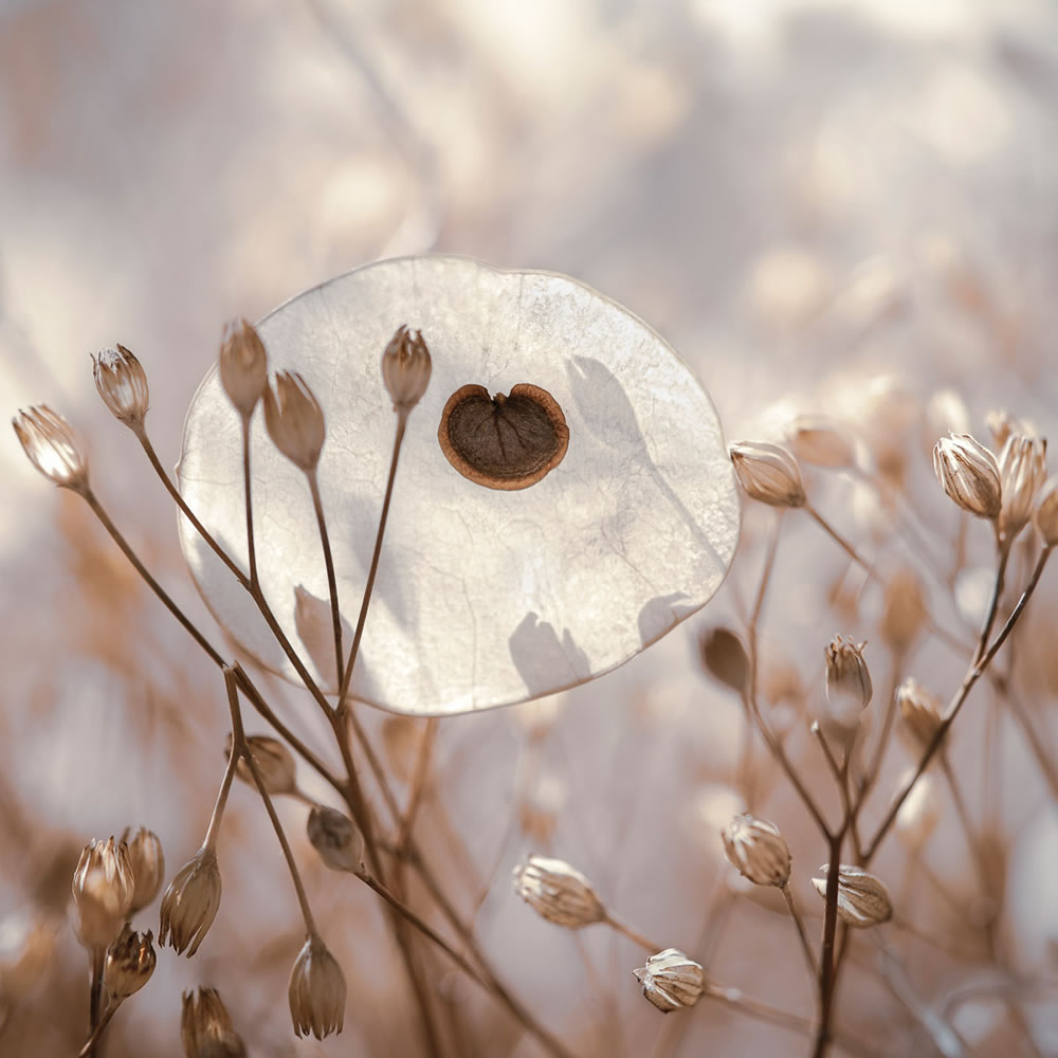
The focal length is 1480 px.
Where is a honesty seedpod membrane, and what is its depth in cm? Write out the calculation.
Position in the image: (479, 494)
Edges: (187, 498), (729, 477)
Size in the image = √((729 - 187)² + (498 - 477)²) = 542 px
Actual size ≈ 3.1 cm
Depth = focal length × actual size / size in the image = 1480 × 3.1 / 542 = 8.5 cm
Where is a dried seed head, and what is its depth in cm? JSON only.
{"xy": [190, 903], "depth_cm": 8.0}
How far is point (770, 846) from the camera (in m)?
0.082
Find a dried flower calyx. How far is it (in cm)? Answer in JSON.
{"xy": [558, 892], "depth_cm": 9.1}
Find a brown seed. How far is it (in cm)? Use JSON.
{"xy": [503, 435], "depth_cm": 8.5}
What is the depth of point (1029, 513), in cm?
8.7
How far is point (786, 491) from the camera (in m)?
0.087
